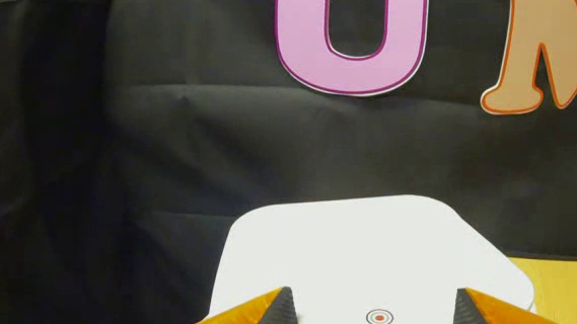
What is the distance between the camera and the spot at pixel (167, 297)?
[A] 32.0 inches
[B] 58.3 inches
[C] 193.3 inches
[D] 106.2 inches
A
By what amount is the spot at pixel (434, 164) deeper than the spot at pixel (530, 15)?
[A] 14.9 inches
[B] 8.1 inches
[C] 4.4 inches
B
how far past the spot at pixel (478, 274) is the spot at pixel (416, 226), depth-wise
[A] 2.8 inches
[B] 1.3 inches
A
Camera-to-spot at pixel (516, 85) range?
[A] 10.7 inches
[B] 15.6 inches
B
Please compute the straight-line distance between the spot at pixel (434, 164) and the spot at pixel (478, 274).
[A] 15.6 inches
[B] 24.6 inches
A
